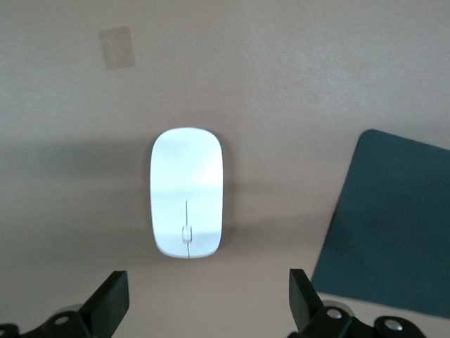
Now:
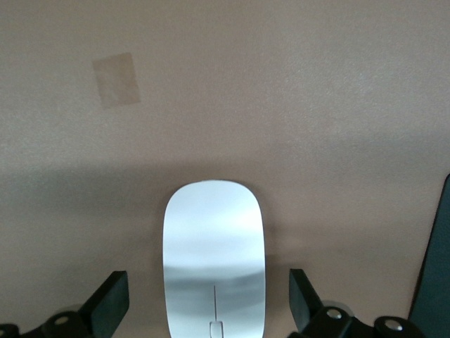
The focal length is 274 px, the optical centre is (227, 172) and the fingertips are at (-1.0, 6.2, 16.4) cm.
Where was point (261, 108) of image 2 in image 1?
[226, 76]
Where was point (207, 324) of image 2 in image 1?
[180, 228]
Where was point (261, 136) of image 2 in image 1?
[226, 97]
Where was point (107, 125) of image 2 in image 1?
[109, 83]
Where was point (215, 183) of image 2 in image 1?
[190, 130]
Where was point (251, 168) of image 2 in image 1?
[217, 120]
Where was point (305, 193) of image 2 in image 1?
[257, 142]
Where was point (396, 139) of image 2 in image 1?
[325, 105]
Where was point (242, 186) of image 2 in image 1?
[210, 133]
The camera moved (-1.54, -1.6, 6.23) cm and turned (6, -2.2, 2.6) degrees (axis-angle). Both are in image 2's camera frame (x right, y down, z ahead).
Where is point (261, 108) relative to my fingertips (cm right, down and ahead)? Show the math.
Same point in image 1: (226, 76)
Lens distortion: small
With the camera's turn undone = (226, 76) rotated by (-6, 2.2, -2.6) degrees = (233, 107)
Disparity in x = 233 - 261 = -28 px
Pixels from centre = 233 - 227 = 6 px
Depth = (focal length * move right - pixels from centre * move ahead) / disparity = (274 * (-1.54) - 6 * 6.23) / (-28) = (-421.96 - 37.38) / (-28) = -459.34 / (-28) = 16.4 cm
Right of the camera = (x - centre x) * depth / focal length = (261 - 227) * 16.4 / 274 = 2.0 cm
Down from the camera = (y - centre y) * depth / focal length = (108 - 172) * 16.4 / 274 = -3.8 cm
From the fingertips = (right, down, depth) - fingertips = (2.0, -3.8, 16.4) - (-1.0, 6.2, 16.4) = (3.0, -10.0, 0.0) cm
Is that point where the fingertips would close? no
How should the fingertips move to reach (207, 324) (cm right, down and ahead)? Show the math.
Same point in image 1: (180, 228)
Lens distortion: small
With the camera's turn undone = (180, 228) rotated by (-6, 2.2, -2.6) degrees = (193, 260)
Disparity in y = 260 - 324 = -64 px
Pixels from centre = 260 - 172 = 88 px
Depth = (focal length * move down - pixels from centre * move ahead) / disparity = (274 * (-1.6) - 88 * 6.23) / (-64) = (-438.4 - 548.24) / (-64) = -986.64 / (-64) = 15.4 cm
Right of the camera = (x - centre x) * depth / focal length = (207 - 227) * 15.4 / 274 = -1.1 cm
Down from the camera = (y - centre y) * depth / focal length = (324 - 172) * 15.4 / 274 = 8.5 cm
From the fingertips = (right, down, depth) - fingertips = (-1.1, 8.5, 15.4) - (-1.0, 6.2, 16.4) = (-0.1, 2.3, -1.0) cm
Is that point where the fingertips would close? no
